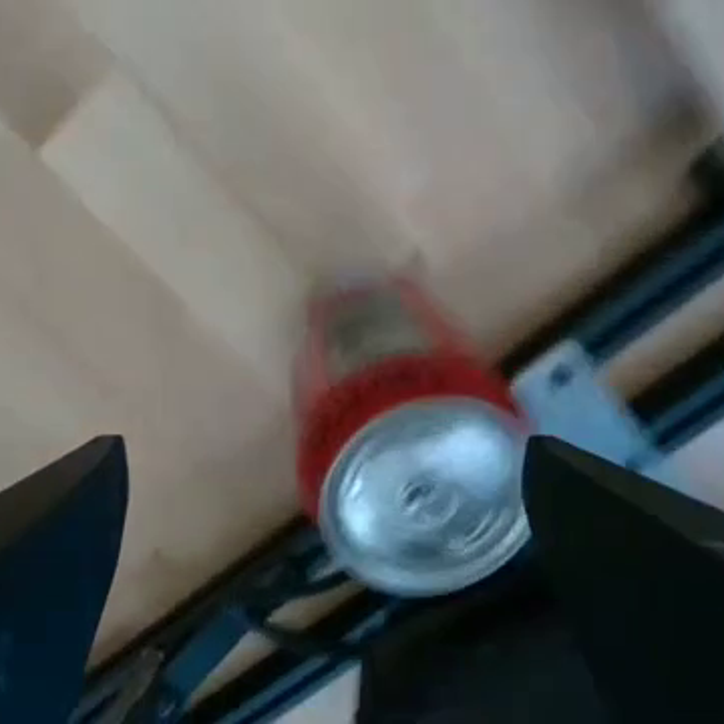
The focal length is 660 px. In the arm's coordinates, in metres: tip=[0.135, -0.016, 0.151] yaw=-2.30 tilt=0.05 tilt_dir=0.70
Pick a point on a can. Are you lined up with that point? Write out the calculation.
Can: at (413, 447)
Where the gripper would land: (317, 266)
Gap right in the image ≈ 0.021 m
Gap up in the image ≈ -0.019 m
Image right, in the arm's axes = (cos(yaw), sin(yaw)) = (cos(-2.30), sin(-2.30)) = (-0.666, -0.746)
Image up, in the arm's axes = (-sin(yaw), cos(yaw)) = (0.746, -0.666)
Move = gap right * image right + gap up * image up = 0.021 * (-0.666, -0.746) + (-0.019) * (0.746, -0.666) = (-0.028, -0.003) m
New position = tip + move = (0.135, -0.016) + (-0.028, -0.003) = (0.107, -0.019) m
Length of the move = sqrt((-0.028)^2 + (-0.003)^2) = 0.028 m
Lined up (within 0.02 m)? 0.028 >= 0.02, so no
